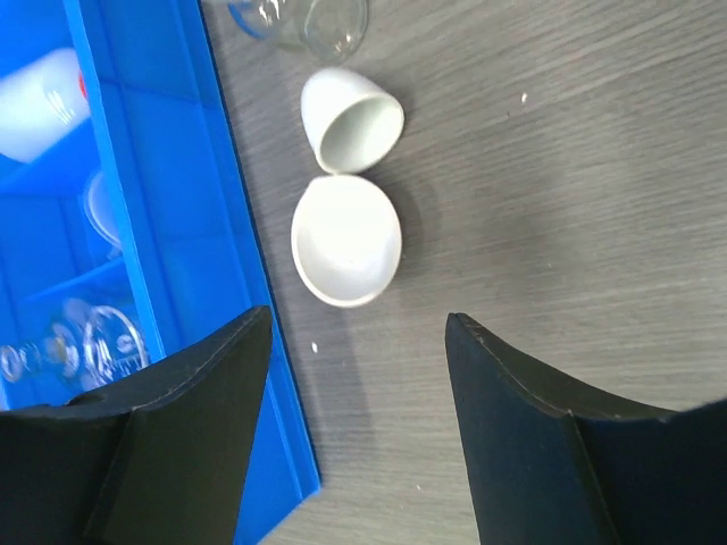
Sweeping your eyes across from the right edge, would the blue tray at <187, 273> be seen before or after the midpoint? Answer: After.
Would nudging the camera leftward bring the blue tray at <187, 273> closer to the middle of the view? Answer: Yes.
